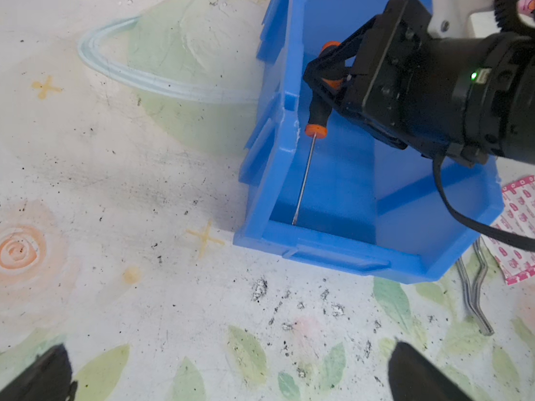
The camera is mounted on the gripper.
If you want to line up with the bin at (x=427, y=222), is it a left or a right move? right
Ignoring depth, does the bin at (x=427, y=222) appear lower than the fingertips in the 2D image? no
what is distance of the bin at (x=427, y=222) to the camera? approx. 25.5 cm
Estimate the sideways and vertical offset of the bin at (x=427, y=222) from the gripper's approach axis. 15.5 cm to the right, 5.3 cm down
